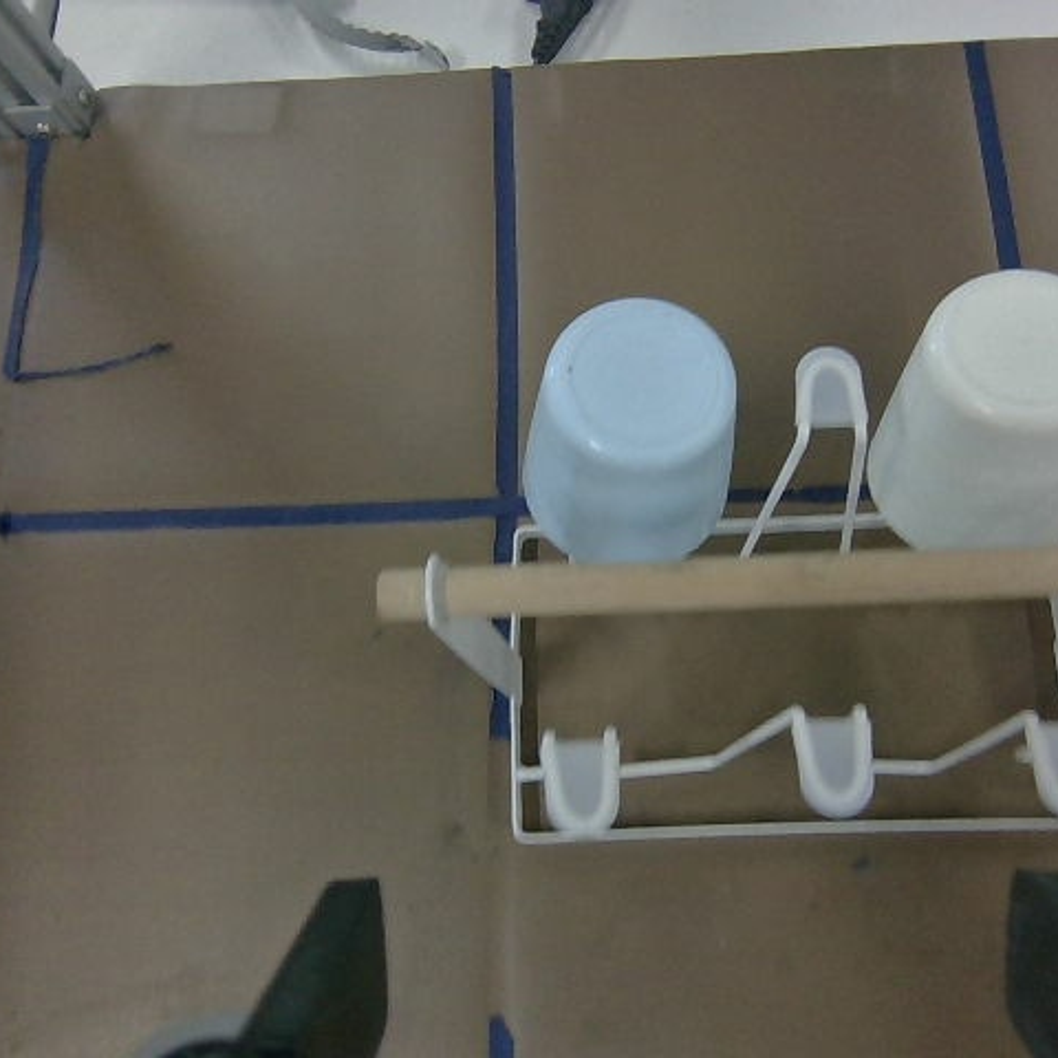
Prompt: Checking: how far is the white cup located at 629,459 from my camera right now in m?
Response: 0.291

